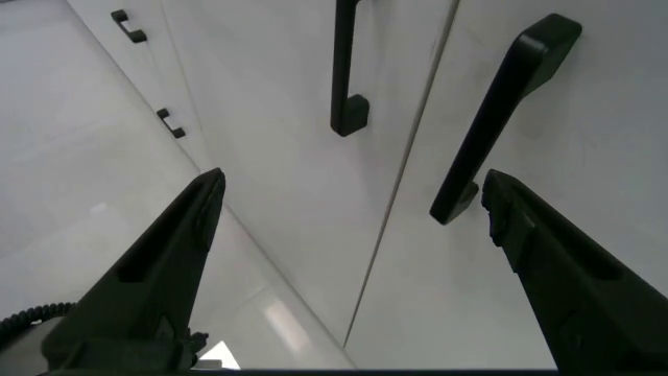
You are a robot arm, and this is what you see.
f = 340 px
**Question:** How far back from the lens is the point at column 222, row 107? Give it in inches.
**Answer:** 16.2 inches.

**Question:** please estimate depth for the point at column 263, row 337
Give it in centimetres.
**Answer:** 67.4 centimetres.

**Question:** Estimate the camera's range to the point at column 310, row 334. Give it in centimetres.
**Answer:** 67.3 centimetres.

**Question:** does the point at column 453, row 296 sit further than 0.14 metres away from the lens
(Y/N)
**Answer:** Y.

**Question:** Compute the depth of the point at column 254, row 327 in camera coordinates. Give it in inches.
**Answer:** 27.0 inches.

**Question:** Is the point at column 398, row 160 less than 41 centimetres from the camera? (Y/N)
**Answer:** Y.

